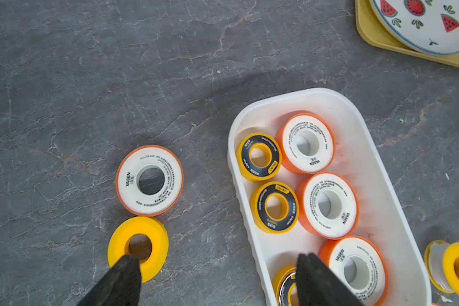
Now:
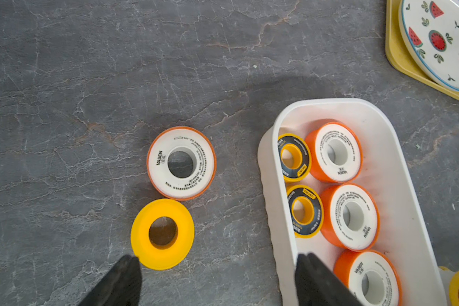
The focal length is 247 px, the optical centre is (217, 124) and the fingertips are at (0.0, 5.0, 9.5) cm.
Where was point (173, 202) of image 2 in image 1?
[144, 219]
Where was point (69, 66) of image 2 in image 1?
[40, 106]
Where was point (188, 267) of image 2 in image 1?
[170, 276]
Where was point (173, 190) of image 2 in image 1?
[144, 208]
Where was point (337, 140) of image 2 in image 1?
[307, 131]
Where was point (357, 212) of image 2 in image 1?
[335, 199]
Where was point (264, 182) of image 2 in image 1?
[235, 185]
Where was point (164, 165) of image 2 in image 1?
[133, 185]
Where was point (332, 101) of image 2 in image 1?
[295, 95]
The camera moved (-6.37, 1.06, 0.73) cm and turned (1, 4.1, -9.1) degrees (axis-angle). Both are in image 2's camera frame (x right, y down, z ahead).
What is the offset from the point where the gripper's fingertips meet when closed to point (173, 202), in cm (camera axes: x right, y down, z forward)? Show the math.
In image 1: (144, 219)
Lens distortion: small
Without the rotation = (144, 219) rotated by (-1, -4.1, 9.1) degrees = (109, 212)
Disparity in x = 109 - 173 = -64 px
Pixels from centre = 109 - 217 = -108 px
Depth = (focal length × move right - pixels from centre × move ahead) / disparity = (247 × (-6.37) - (-108) × 0.73) / (-64) = (-1573.39 - (-78.84)) / (-64) = -1494.55 / (-64) = 23.4 cm
Right of the camera ≈ -4.2 cm
Down from the camera ≈ 6.8 cm
Offset = (right, down, depth) - fingertips = (-4.2, 6.8, 23.4) - (0.0, 5.0, 9.5) = (-4.2, 1.8, 13.9) cm
Is that point where the fingertips would close? no
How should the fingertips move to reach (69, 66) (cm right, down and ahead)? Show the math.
In image 1: (40, 106)
Lens distortion: small
Without the rotation = (40, 106) rotated by (-1, -4.1, 9.1) degrees = (17, 79)
Disparity in x = 17 - 69 = -52 px
Pixels from centre = 17 - 217 = -200 px
Depth = (focal length × move right - pixels from centre × move ahead) / disparity = (247 × (-6.37) - (-200) × 0.73) / (-52) = (-1573.39 - (-146)) / (-52) = -1427.39 / (-52) = 27.4 cm
Right of the camera ≈ -16.4 cm
Down from the camera ≈ -6.1 cm
Offset = (right, down, depth) - fingertips = (-16.4, -6.1, 27.4) - (0.0, 5.0, 9.5) = (-16.4, -11.1, 17.9) cm
Is that point where the fingertips would close? no
